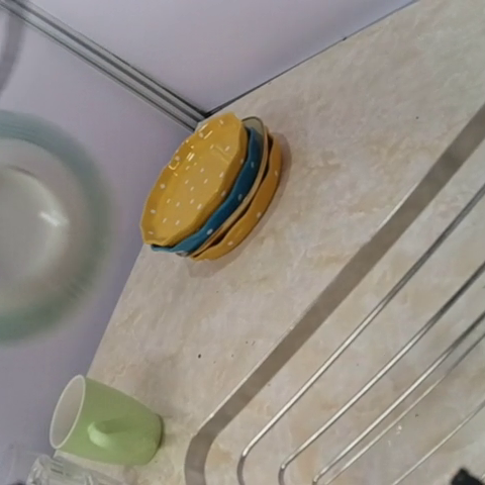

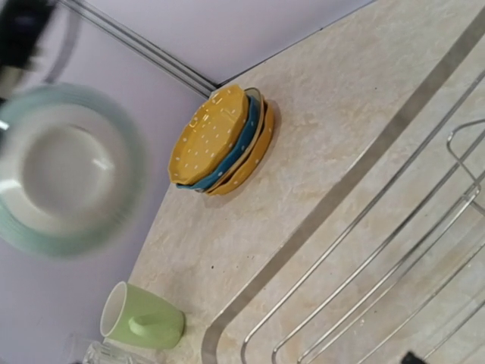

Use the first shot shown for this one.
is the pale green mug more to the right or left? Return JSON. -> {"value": "left"}
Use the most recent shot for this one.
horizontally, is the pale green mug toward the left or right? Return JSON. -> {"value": "left"}
